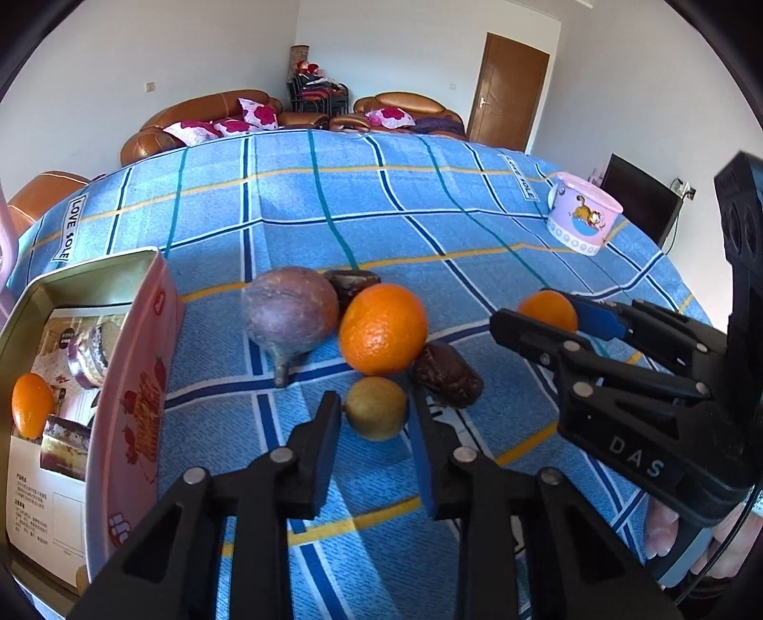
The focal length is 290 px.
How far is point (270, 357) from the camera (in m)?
0.149
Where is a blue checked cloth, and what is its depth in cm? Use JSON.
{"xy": [441, 216], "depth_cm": 28.4}
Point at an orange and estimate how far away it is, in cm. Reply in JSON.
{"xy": [382, 330], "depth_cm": 12.8}
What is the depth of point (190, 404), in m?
0.122
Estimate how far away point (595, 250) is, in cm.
29.5
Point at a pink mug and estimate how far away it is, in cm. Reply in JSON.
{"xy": [584, 214], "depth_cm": 26.6}
